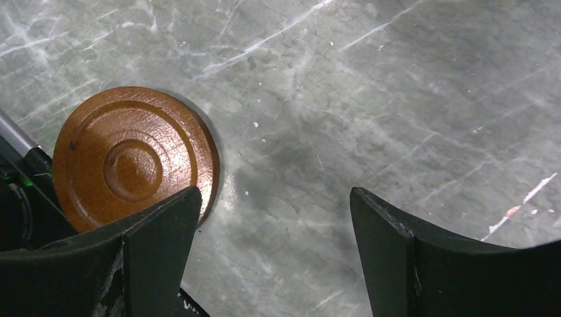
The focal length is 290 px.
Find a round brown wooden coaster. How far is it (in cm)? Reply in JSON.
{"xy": [135, 148], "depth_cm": 18.7}
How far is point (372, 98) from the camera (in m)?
0.17
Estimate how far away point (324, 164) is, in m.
0.18
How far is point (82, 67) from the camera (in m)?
0.19
